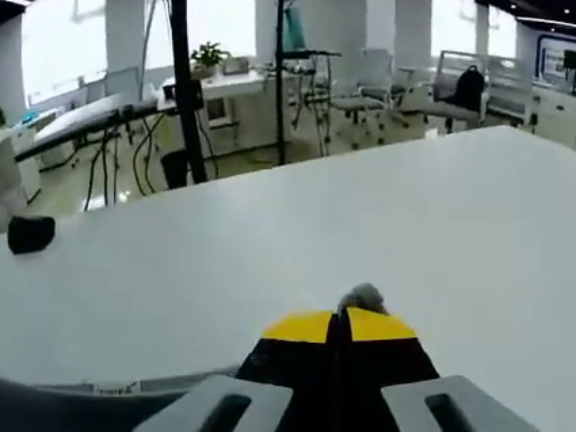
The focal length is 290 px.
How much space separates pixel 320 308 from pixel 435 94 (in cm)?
265.4

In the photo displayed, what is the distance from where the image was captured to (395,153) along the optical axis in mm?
447

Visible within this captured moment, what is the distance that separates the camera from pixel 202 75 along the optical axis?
241.6 centimetres

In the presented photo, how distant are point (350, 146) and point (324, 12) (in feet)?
9.000

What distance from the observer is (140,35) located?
10.827ft

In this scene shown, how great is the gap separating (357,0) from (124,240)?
5.092m

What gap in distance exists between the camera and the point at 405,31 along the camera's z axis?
10.555ft

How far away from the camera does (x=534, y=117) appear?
1.602 m

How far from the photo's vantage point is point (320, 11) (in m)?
3.691

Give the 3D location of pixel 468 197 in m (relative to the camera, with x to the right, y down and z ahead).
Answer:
(0.224, -0.019, 0.308)

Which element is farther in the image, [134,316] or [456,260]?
[456,260]

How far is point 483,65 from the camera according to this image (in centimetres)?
182.5

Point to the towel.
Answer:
(363, 298)

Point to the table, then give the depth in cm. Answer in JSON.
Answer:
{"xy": [424, 218], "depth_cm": 28.1}

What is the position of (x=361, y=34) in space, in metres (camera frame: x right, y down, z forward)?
(1.144, -3.018, 3.971)

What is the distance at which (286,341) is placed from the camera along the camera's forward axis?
8.3 cm

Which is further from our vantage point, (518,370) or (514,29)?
(514,29)

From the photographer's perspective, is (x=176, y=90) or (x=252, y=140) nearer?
(x=176, y=90)

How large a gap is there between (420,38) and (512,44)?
3220 mm
